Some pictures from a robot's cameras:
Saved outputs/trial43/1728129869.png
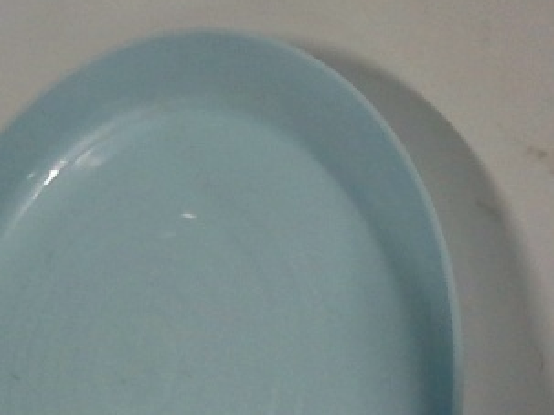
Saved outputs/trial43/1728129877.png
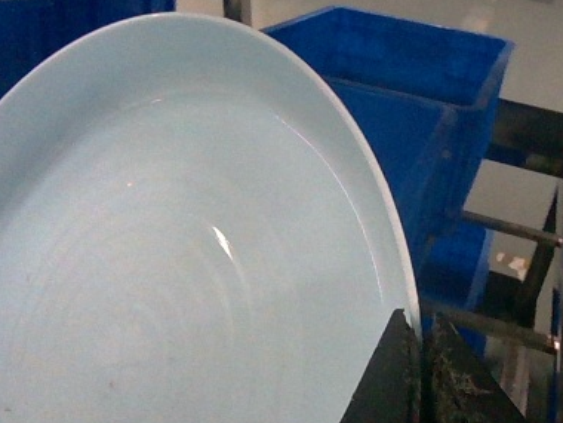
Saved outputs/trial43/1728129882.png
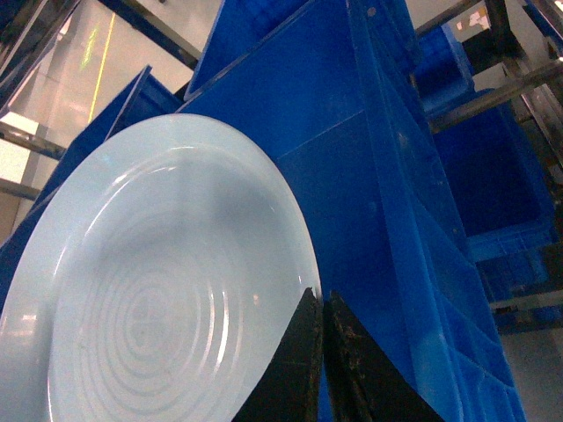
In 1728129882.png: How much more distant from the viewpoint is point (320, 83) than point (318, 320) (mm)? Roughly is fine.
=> 375 mm
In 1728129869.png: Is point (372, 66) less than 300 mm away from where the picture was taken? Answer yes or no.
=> yes
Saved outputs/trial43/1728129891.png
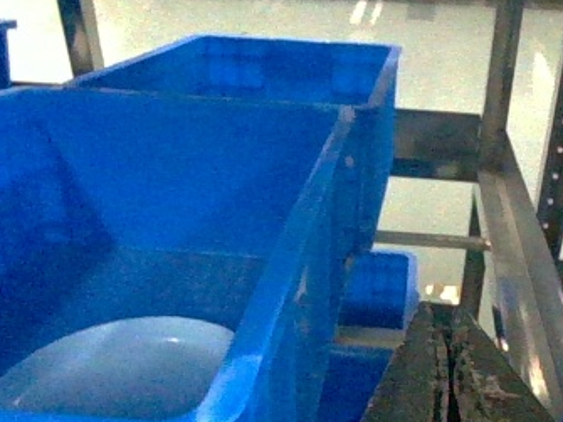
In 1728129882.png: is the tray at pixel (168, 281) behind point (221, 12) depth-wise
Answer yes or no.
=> no
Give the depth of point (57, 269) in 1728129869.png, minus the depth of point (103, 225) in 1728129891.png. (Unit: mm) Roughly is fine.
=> -481 mm
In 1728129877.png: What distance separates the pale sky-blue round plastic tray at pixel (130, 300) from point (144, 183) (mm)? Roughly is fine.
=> 32 mm
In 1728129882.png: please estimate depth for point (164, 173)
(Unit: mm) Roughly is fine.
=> 172 mm
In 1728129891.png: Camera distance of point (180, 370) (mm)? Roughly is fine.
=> 533 mm
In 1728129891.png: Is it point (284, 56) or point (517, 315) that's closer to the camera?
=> point (517, 315)
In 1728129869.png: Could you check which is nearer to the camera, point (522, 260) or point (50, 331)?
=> point (522, 260)
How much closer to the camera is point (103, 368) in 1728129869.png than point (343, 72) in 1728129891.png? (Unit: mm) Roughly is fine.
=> 864 mm
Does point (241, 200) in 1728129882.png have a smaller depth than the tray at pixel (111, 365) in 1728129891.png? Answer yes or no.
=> yes
